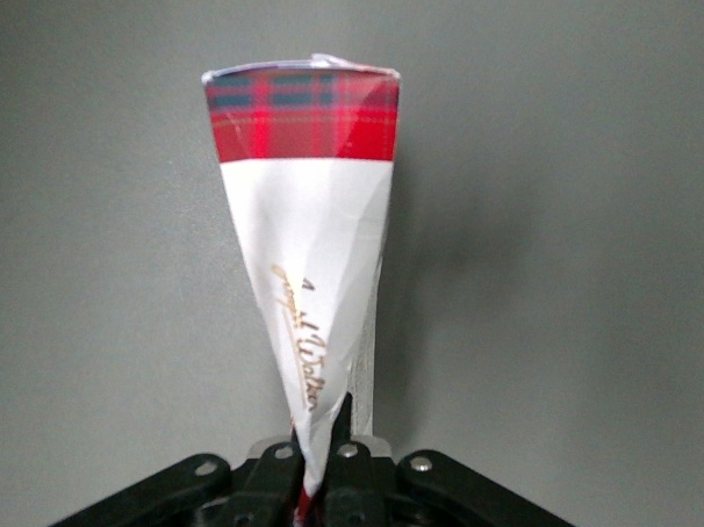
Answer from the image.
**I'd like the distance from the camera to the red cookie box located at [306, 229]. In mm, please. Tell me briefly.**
Somewhere near 110 mm.

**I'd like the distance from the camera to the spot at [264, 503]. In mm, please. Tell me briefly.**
Somewhere near 89 mm.

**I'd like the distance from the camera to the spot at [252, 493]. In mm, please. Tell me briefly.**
Somewhere near 94 mm.

